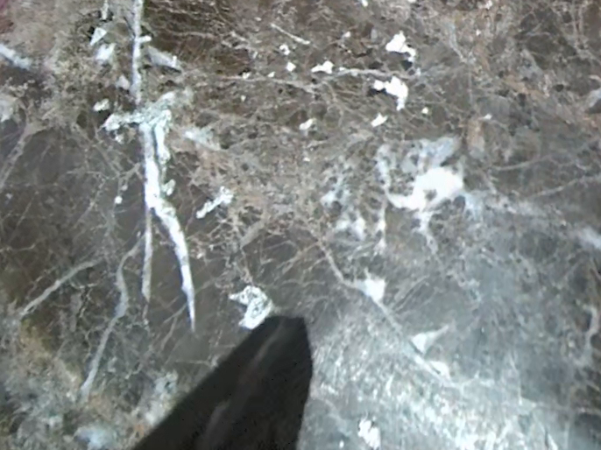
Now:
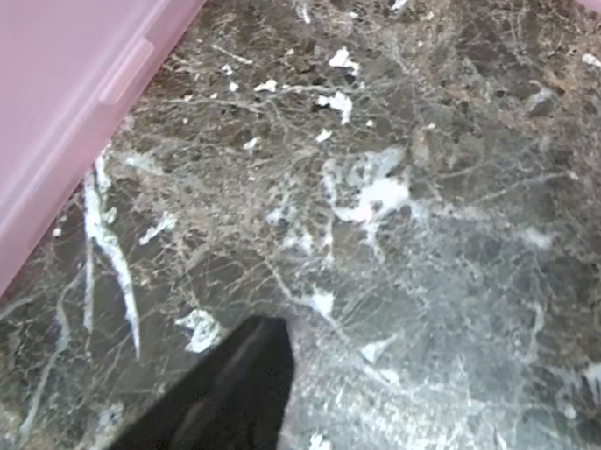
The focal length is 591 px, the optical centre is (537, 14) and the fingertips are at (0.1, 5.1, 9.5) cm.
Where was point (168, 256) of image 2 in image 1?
[224, 231]
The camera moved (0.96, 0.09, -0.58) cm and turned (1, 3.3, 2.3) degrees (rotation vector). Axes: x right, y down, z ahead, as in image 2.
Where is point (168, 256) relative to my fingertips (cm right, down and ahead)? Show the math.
In image 1: (224, 231)
Lens distortion: small
Corrected for the turn = (224, 231) rotated by (-1, -3.3, -2.3) degrees = (186, 264)
Parallax in x = 186 - 168 = 18 px
Pixels from centre = 186 - 537 = -351 px
Depth = (focal length · move right - pixels from centre · move ahead) / parallax = (591 · 0.96 - (-351) · (-0.58)) / 18 = (567.36 - 203.58) / 18 = 363.78 / 18 = 20.2 cm
Right of the camera ≈ -12.7 cm
Down from the camera ≈ 7.7 cm
Offset = (right, down, depth) - fingertips = (-12.7, 7.7, 20.2) - (0.1, 5.1, 9.5) = (-12.8, 2.6, 10.7) cm
Would the fingertips close on that exact spot? no
